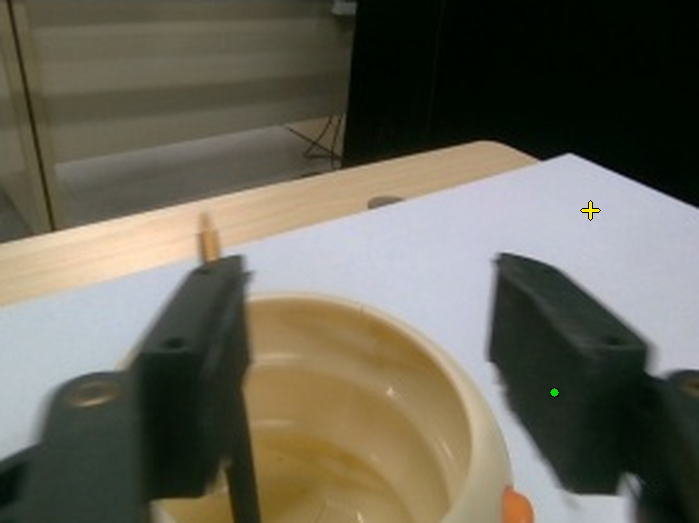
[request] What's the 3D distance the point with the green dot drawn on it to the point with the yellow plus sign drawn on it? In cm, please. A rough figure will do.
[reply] 44 centimeters
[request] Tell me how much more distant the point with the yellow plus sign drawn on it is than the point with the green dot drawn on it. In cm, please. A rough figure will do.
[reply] 39 centimeters
